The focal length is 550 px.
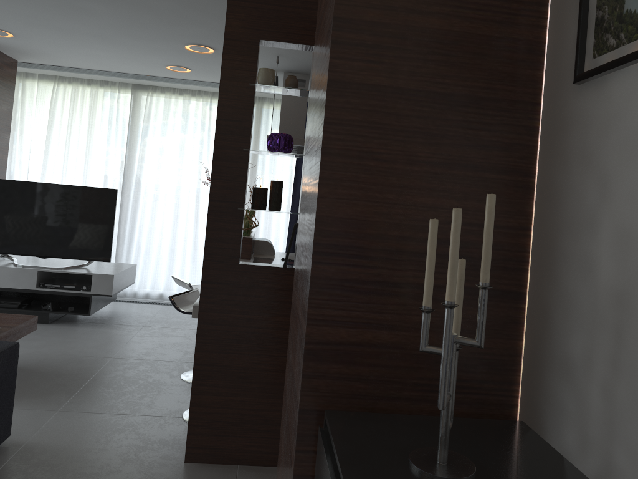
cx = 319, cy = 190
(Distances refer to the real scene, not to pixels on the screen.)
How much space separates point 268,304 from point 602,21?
2.12 m

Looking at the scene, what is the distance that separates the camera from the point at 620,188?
2.74 ft

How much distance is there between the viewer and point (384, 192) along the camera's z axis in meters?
1.07

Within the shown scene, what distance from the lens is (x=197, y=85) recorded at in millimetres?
6293

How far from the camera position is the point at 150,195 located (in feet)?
21.8

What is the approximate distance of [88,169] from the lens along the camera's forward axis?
21.5 feet

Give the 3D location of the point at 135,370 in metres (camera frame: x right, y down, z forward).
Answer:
(-1.33, 1.30, 3.99)

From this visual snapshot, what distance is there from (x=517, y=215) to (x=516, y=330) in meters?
0.23

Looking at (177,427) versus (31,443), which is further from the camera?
(177,427)

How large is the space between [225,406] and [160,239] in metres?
4.18

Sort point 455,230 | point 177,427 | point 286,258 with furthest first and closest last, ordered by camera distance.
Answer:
1. point 177,427
2. point 286,258
3. point 455,230

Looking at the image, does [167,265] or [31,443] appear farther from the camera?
[167,265]

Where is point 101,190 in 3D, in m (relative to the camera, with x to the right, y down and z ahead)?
(-2.08, 0.00, 5.26)

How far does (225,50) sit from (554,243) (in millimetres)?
2095

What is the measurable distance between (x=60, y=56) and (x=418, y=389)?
17.9ft

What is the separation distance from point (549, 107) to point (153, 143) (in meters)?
6.07

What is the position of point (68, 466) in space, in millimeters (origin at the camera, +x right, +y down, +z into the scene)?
(-1156, 1274, 2538)

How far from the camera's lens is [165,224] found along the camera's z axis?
260 inches

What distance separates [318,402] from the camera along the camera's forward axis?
1.05m

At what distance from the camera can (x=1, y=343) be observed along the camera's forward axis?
266 cm

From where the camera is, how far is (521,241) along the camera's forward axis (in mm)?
1095

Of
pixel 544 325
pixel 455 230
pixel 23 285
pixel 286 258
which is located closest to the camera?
pixel 455 230

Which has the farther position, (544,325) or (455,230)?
(544,325)
